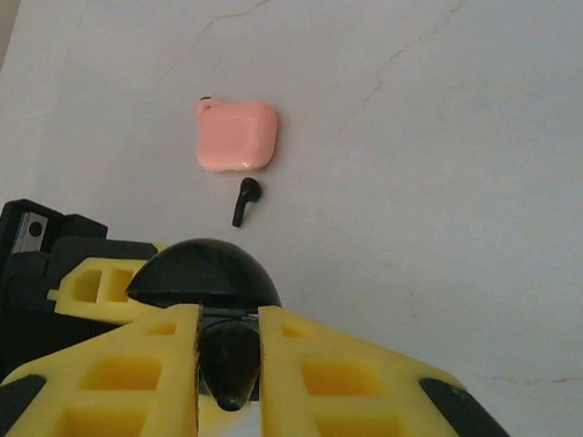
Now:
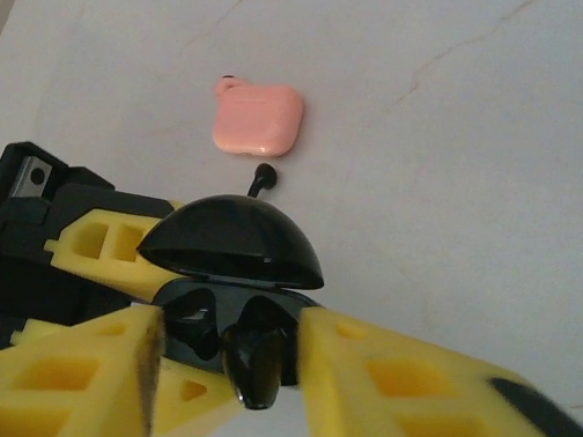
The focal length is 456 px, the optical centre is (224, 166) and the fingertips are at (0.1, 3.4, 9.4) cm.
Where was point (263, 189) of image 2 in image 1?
[249, 203]
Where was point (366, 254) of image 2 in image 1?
[348, 255]
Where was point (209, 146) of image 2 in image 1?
[196, 166]
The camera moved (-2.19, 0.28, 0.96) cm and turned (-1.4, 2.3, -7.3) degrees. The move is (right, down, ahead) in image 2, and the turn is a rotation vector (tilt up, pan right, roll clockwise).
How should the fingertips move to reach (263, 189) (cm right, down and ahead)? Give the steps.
Match in image 1: (249, 203)
Lens distortion: small
Corrected for the turn = (249, 203) rotated by (1.4, -2.3, 7.3) degrees = (227, 193)
Parallax in x = 227 - 263 = -36 px
Pixels from centre = 227 - 224 = 3 px
Depth = (focal length · move right - pixels from centre · move ahead) / parallax = (456 · (-2.19) - 3 · 0.96) / (-36) = (-998.64 - 2.88) / (-36) = -1001.52 / (-36) = 27.8 cm
Right of the camera = (x - centre x) · depth / focal length = (263 - 224) · 27.8 / 456 = 2.4 cm
Down from the camera = (y - centre y) · depth / focal length = (189 - 166) · 27.8 / 456 = 1.4 cm
From the fingertips = (right, down, depth) - fingertips = (2.4, 1.4, 27.8) - (0.1, 3.4, 9.4) = (2.3, -2.0, 18.4) cm
Is that point where the fingertips would close? no
